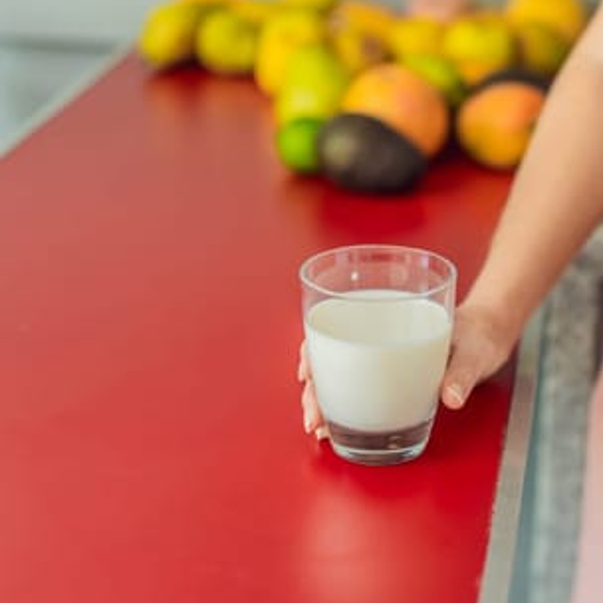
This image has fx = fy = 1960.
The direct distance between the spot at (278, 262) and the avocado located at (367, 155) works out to 13.2 cm.
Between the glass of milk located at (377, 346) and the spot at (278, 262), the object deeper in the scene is the spot at (278, 262).
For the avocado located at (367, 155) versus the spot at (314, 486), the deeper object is the avocado located at (367, 155).
